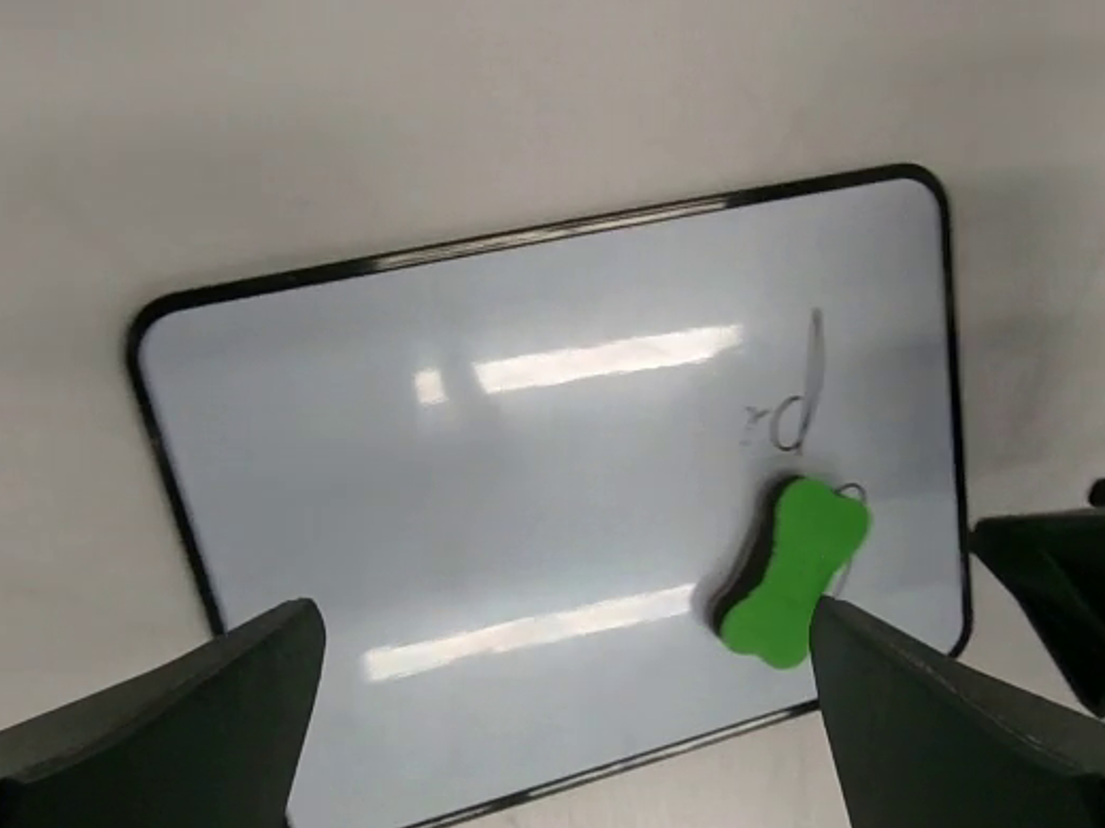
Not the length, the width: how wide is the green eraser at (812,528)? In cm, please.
3.3
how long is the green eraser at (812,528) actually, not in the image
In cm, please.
7.0
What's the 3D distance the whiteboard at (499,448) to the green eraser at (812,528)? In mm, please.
122
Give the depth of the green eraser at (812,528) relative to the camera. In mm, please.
317
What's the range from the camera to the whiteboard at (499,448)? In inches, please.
11.6
